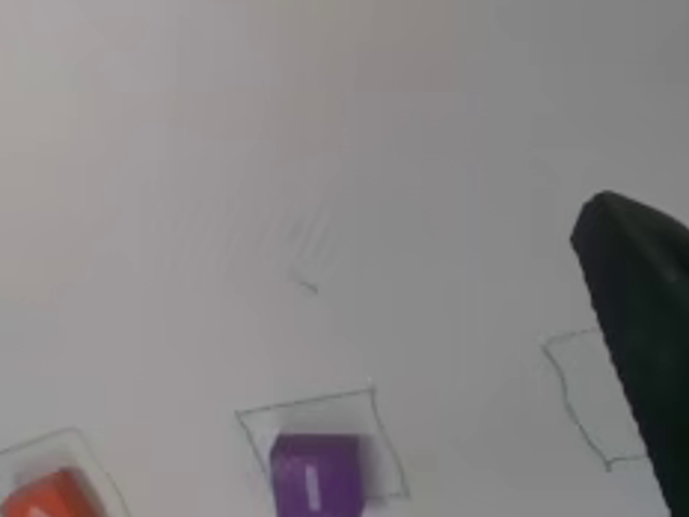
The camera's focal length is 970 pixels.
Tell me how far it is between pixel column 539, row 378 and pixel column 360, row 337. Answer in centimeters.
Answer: 6 centimeters
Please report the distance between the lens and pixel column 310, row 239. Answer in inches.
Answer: 13 inches
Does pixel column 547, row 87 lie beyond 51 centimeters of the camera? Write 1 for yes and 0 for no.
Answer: 0
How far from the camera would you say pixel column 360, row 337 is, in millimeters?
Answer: 343 millimeters
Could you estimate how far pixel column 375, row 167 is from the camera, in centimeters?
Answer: 32 centimeters
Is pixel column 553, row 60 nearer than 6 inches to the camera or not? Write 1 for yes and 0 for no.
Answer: 0
